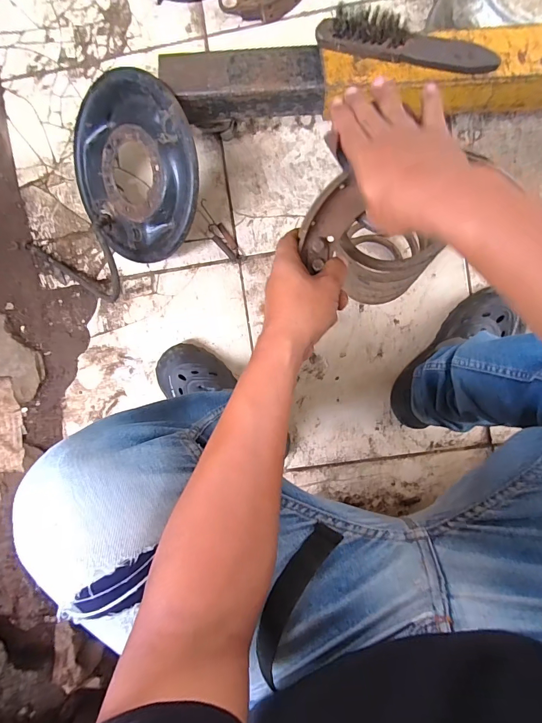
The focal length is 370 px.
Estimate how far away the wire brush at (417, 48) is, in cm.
47.7
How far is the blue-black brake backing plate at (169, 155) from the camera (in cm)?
60.6
